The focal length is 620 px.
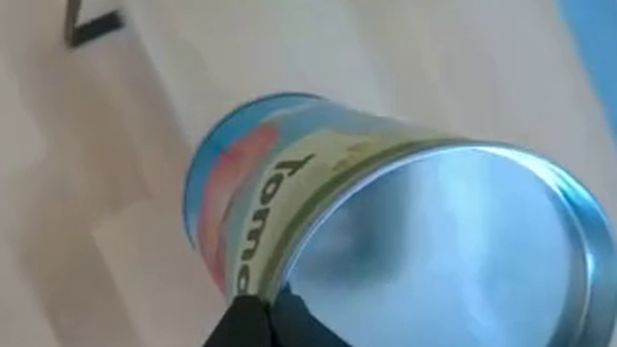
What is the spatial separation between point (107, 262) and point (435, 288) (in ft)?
0.890

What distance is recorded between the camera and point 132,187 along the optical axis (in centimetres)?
37.9

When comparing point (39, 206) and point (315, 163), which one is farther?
point (39, 206)

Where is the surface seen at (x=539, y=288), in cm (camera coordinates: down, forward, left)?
(2.6, 14.8, -5.1)

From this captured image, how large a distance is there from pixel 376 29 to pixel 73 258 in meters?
0.218

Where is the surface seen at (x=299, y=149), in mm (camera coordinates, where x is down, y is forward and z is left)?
(-5, 133, 2)

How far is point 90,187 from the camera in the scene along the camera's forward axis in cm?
36.8

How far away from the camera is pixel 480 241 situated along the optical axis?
144 millimetres

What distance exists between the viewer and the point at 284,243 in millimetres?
112

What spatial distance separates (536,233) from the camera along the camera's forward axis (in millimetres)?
145

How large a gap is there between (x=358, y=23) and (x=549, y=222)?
0.532 feet

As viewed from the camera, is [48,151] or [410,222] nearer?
[410,222]

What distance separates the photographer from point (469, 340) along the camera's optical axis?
0.147 meters

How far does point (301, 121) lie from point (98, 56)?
0.272 meters

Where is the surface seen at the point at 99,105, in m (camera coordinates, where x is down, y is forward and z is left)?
(-0.043, 0.375, 0.130)

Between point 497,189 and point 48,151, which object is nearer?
point 497,189

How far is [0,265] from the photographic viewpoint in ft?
1.119

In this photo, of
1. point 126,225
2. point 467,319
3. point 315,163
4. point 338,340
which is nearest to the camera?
point 338,340

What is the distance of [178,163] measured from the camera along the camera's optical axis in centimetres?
39.3

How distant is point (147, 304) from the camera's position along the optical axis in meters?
0.376

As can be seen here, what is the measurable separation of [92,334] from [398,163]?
1.000 ft

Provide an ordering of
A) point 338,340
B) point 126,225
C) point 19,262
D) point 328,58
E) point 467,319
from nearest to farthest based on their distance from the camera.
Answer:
point 338,340 < point 467,319 < point 328,58 < point 19,262 < point 126,225

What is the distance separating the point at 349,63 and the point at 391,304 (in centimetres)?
15.8
